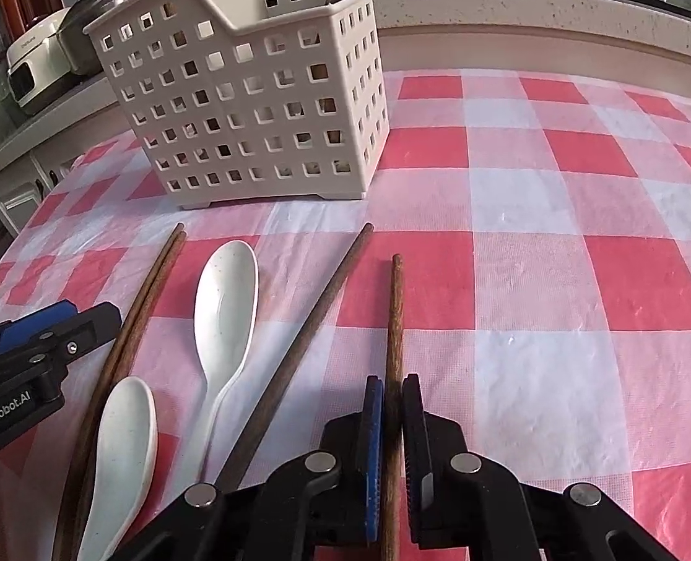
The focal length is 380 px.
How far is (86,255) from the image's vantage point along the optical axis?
25.4 centimetres

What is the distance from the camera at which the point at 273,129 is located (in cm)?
18.5

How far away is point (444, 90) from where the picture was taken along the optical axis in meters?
0.30

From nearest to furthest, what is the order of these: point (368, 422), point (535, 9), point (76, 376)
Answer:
point (368, 422), point (76, 376), point (535, 9)

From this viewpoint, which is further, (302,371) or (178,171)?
(178,171)

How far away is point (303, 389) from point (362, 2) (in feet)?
0.63

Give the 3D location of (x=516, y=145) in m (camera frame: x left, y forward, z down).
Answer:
(-0.110, 0.222, -0.091)

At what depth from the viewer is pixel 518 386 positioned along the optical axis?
0.397ft

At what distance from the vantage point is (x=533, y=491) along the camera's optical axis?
0.211 ft

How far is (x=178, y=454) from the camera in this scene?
0.432ft

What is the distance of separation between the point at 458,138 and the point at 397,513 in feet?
0.74

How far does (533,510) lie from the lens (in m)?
0.06

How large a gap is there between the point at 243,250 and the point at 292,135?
66 millimetres

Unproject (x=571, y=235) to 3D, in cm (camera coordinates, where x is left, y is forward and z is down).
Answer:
(-10.8, 16.1, -2.3)

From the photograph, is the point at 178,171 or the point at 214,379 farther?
the point at 178,171

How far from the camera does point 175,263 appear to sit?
21.2cm

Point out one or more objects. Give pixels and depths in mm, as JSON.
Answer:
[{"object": "checked tablecloth", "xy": [606, 209], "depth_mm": 168}, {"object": "shorter white spoon", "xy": [120, 445], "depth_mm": 124}]

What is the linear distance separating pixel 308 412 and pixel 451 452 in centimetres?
6.8
